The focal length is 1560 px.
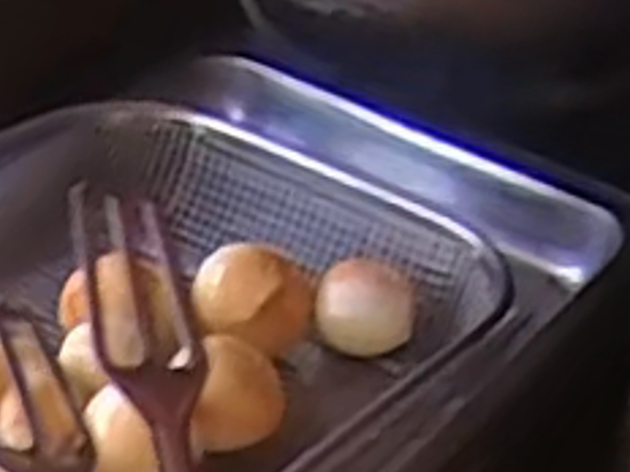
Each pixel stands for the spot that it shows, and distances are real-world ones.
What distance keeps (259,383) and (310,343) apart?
3.39 inches

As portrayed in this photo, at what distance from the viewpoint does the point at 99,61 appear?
3.361 ft

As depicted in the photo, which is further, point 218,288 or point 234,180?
point 234,180

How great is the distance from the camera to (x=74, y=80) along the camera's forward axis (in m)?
1.042

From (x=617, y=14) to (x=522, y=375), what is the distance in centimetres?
18.1

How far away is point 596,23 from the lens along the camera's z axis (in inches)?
30.44

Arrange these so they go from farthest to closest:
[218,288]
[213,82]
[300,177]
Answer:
[213,82] → [300,177] → [218,288]

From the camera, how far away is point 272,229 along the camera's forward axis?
819 mm

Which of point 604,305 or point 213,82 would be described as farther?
point 213,82

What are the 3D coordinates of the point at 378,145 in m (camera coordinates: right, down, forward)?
(0.034, -0.049, 0.862)

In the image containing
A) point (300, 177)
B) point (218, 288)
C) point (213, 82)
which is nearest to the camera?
point (218, 288)

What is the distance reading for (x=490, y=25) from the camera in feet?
2.571

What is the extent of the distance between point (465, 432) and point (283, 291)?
106 mm

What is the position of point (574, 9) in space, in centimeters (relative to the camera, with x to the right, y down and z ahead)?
(12.1, -10.6, 75.8)

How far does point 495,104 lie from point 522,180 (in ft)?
0.414

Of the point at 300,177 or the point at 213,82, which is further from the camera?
the point at 213,82

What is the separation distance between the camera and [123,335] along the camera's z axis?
667mm

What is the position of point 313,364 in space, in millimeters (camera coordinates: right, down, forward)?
(-1, 64, 771)

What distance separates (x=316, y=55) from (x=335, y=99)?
0.208 ft

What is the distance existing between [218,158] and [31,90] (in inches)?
11.29

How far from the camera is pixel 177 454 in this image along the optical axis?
0.373 m

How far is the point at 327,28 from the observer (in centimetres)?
89.8

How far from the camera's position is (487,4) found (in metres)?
0.757
